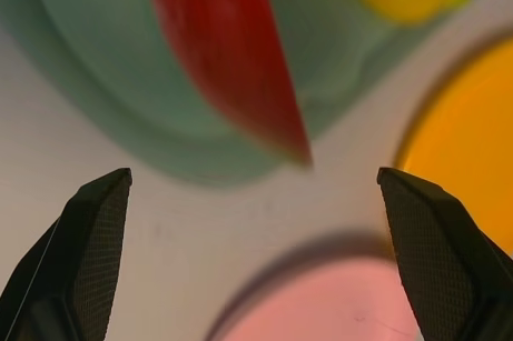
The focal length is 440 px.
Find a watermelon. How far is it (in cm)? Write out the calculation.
Position in the image: (213, 14)
Endpoints: (169, 43), (273, 15)
Apparent size = sqrt((273 - 169)^2 + (43 - 15)^2) = 108 px
Physical size ≈ 5.5 cm
Depth = focal length * physical size / apparent size = 440 * 5.5 / 108 = 22.4 cm
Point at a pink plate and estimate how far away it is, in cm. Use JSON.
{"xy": [324, 319], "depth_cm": 32.2}
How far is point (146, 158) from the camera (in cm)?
22.9
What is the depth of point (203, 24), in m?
0.211
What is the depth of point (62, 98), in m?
0.202
